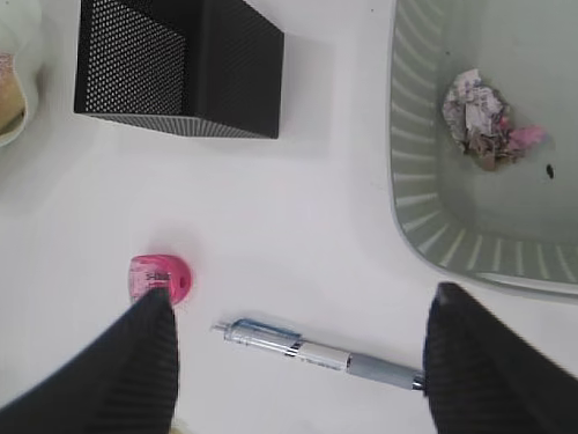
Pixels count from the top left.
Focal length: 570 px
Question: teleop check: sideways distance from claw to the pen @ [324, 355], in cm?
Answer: 1.9 cm right

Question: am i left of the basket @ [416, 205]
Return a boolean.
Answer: true

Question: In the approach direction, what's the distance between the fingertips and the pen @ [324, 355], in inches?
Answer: 6.9 in

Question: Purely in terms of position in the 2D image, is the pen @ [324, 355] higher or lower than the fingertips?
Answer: lower

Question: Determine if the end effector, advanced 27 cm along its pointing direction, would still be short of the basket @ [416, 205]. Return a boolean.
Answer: false

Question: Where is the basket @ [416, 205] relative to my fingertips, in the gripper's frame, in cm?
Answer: 6.3 cm right, then 5.7 cm down, then 15.6 cm forward

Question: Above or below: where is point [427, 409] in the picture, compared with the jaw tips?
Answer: below

